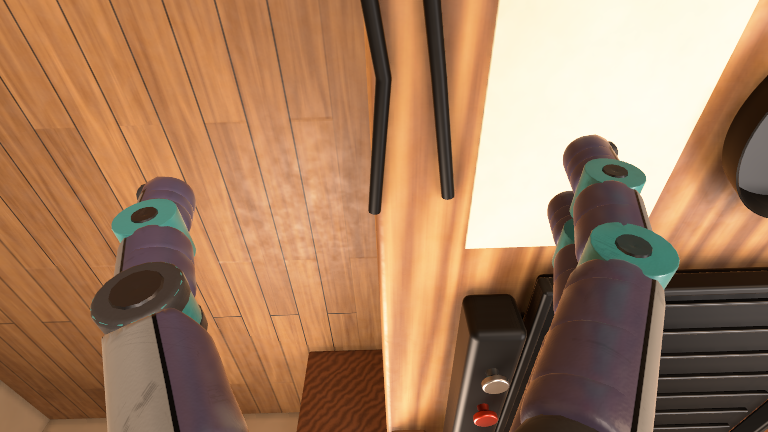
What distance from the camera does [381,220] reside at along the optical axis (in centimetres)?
54.4

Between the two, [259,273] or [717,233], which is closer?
[717,233]

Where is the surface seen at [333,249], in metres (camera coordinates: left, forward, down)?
(0.211, 1.580, 0.140)

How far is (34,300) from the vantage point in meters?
1.748

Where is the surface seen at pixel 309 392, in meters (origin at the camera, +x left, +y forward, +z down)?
(0.364, 1.845, 0.863)

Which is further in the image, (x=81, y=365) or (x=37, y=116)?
(x=81, y=365)

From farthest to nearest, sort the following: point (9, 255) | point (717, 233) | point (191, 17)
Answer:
point (9, 255) → point (191, 17) → point (717, 233)

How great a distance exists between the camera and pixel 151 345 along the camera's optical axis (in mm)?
65

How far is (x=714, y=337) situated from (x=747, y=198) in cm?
33.0

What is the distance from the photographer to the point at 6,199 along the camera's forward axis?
1401 millimetres

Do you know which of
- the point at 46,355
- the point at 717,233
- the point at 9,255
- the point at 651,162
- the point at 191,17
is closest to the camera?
the point at 651,162

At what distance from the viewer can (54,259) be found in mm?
1591

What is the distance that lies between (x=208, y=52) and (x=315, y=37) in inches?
12.49

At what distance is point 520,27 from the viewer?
38.6 cm

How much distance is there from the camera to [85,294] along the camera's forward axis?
68.03 inches

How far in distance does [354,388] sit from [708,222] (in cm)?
166.6

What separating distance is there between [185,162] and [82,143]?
328 millimetres

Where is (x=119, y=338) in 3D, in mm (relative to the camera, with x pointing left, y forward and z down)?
(47, 68, 22)

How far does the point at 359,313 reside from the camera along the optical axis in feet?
6.043

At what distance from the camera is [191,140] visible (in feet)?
4.154

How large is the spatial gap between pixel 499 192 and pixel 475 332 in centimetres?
22.1

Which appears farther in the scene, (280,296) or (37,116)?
(280,296)

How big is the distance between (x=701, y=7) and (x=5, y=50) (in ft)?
5.238
